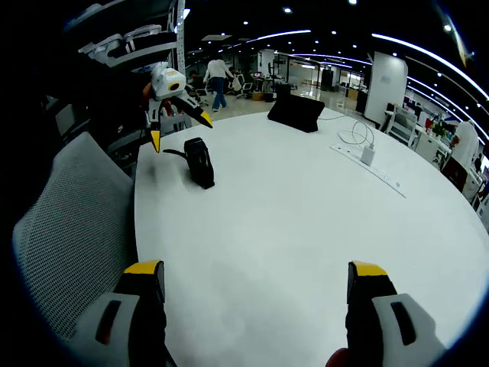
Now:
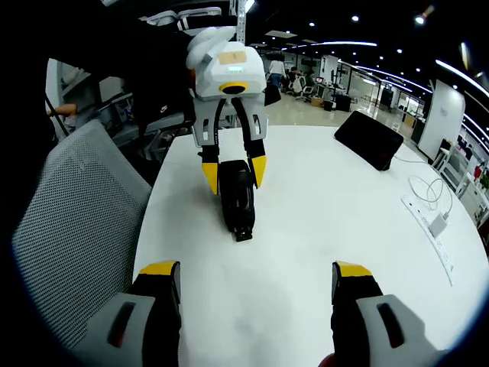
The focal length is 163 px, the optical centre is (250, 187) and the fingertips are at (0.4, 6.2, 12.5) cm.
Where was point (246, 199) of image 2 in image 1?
[205, 156]
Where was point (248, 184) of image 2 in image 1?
[204, 148]
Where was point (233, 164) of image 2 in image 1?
[192, 140]
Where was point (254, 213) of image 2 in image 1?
[212, 168]
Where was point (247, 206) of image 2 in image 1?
[207, 163]
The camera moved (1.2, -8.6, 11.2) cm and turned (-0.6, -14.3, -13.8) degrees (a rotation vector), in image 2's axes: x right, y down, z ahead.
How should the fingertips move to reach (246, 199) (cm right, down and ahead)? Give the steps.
In image 1: (205, 156)
Lens distortion: small
With the camera's turn undone = (205, 156) rotated by (0.6, 14.3, 13.8) degrees = (255, 150)
Disparity in y = 150 − 199 = -49 px
Pixels from centre = 150 − 187 = -37 px
Depth = (focal length × move down − pixels from centre × move ahead) / disparity = (163 × (-8.6) − (-37) × 11.2) / (-49) = (-1401.8 − (-414.4)) / (-49) = -987.4 / (-49) = 20.2 cm
Right of the camera = (x − centre x) × depth / focal length = (246 − 250) × 20.2 / 163 = -0.5 cm
Down from the camera = (y − centre y) × depth / focal length = (199 − 187) × 20.2 / 163 = 1.5 cm
Offset = (right, down, depth) − fingertips = (-0.5, 1.5, 20.2) − (0.4, 6.2, 12.5) = (-0.9, -4.7, 7.7) cm
If I closed now, would that point be between the fingertips? no
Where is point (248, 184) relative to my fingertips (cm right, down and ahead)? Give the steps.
In image 1: (204, 148)
Lens distortion: too large to triangulate
Depth ≈ 20.2 cm
Right of the camera = (x − centre x) × depth / focal length = (248 − 250) × 20.2 / 163 = -0.2 cm
Down from the camera = (y − centre y) × depth / focal length = (184 − 187) × 20.2 / 163 = -0.4 cm
Offset = (right, down, depth) − fingertips = (-0.2, -0.4, 20.2) − (0.4, 6.2, 12.5) = (-0.6, -6.6, 7.7) cm
If I closed now, would that point be between the fingertips? no
